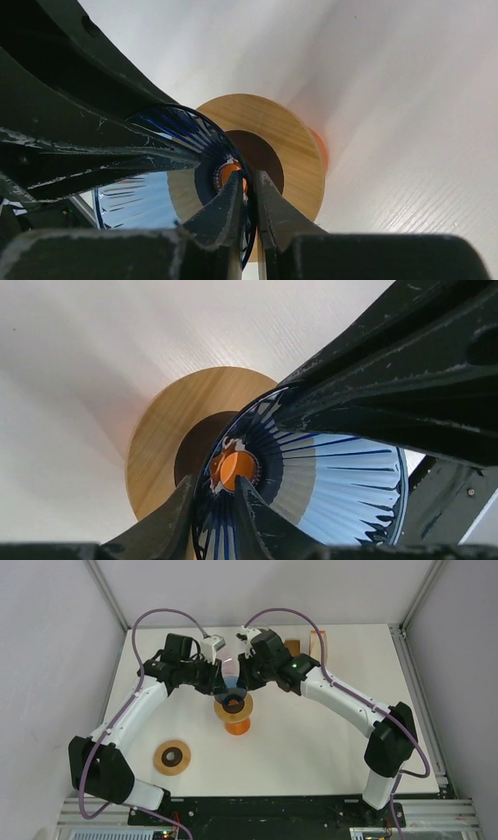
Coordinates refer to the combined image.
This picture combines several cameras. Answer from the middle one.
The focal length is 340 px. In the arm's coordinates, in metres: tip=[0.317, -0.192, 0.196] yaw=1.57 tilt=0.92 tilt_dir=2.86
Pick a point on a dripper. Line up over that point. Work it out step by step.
Dripper: at (331, 483)
Spot straight below the gripper: (215, 482)
Offset right in the picture ≈ 0.054 m
Offset up in the picture ≈ -0.002 m
Picture right, in the arm's axes = (cos(yaw), sin(yaw)) = (cos(1.57), sin(1.57)) = (0.001, 1.000)
Picture up, in the arm's axes = (-sin(yaw), cos(yaw)) = (-1.000, 0.001)
Move = offset right × picture right + offset up × picture up = 0.054 × (0.001, 1.000) + (-0.002) × (-1.000, 0.001) = (0.002, 0.054) m
Target = tip + move = (0.317, -0.192) + (0.002, 0.054) = (0.319, -0.138) m
Length of the move = √(0.002² + 0.054²) = 0.054 m
Lined up before moving (within 0.02 m)? 0.054 ≥ 0.02, so no
